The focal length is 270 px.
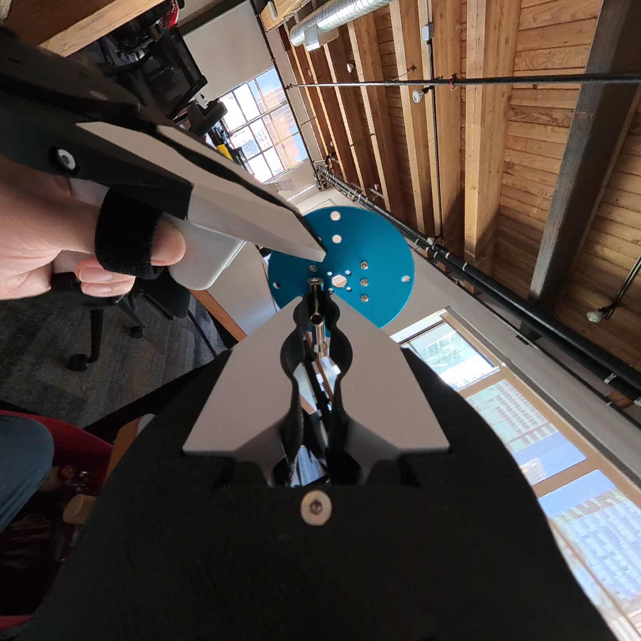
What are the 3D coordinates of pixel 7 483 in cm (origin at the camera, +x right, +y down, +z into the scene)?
(-39.2, 20.4, 33.6)

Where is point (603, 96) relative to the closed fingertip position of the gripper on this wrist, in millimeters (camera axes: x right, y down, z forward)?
(1743, -1364, 1502)

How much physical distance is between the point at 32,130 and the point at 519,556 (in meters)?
0.158

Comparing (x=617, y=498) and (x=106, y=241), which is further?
(x=617, y=498)

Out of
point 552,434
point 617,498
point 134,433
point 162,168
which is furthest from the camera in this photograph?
point 552,434

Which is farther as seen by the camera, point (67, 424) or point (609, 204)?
point (609, 204)

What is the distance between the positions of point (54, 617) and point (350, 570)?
0.046m

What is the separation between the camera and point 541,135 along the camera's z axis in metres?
2.444

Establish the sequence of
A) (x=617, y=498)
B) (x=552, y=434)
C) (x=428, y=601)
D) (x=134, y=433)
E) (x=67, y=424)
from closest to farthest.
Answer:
(x=428, y=601) → (x=134, y=433) → (x=67, y=424) → (x=617, y=498) → (x=552, y=434)

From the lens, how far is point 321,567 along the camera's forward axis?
4.3 centimetres

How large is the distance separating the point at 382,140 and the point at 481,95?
252.1 cm

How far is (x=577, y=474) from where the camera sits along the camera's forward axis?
2.815 metres

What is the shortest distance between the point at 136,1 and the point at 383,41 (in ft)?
13.155

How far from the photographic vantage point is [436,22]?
255.3 cm

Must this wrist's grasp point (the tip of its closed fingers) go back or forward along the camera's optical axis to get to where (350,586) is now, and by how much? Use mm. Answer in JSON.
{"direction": "back", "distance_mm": 112}

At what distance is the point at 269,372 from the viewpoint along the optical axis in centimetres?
8.6

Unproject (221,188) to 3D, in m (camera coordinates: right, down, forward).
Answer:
(-0.040, -0.054, 0.109)

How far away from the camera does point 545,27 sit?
203.2 centimetres

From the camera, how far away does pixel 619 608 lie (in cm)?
223.7

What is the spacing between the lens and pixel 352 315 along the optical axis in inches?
4.48

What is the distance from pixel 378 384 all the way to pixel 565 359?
437.5cm

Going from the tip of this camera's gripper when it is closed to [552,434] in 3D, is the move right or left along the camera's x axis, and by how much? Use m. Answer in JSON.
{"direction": "right", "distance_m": 2.660}

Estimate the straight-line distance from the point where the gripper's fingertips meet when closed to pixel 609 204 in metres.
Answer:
3.289

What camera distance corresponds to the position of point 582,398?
2.954 meters

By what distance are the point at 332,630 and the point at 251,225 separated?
118 mm

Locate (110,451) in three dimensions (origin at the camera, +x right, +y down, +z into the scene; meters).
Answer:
(-0.606, 0.377, 0.776)

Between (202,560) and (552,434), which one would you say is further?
(552,434)
